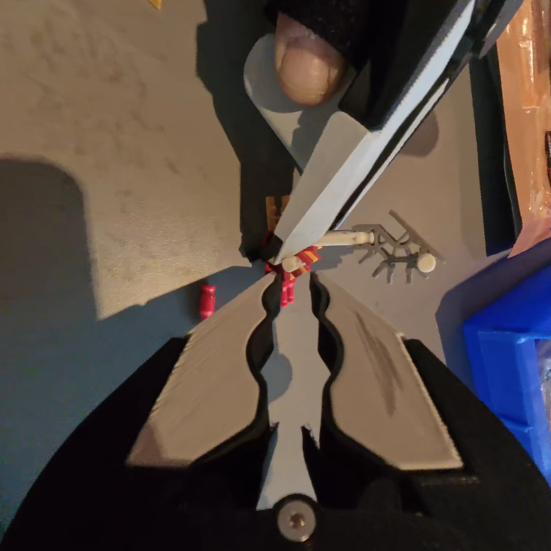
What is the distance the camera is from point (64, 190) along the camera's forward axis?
135mm

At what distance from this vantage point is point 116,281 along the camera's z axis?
141 millimetres

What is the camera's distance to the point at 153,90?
149 mm

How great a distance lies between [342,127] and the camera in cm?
10.7

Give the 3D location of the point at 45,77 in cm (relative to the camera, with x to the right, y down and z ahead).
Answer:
(-8.1, -6.9, 13.4)

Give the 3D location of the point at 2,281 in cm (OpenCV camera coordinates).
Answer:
(-9.6, 0.4, 12.7)

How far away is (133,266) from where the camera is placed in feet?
0.47

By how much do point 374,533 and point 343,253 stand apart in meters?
0.15

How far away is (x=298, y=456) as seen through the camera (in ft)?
0.57

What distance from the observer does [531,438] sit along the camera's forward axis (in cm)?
18.1

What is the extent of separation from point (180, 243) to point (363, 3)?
0.342 feet

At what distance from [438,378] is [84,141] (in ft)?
0.49

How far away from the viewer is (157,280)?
147 mm

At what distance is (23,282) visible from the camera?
0.13m

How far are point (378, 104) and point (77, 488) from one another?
0.379 feet

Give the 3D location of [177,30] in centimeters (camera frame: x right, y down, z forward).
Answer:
(-3.9, -10.0, 15.3)
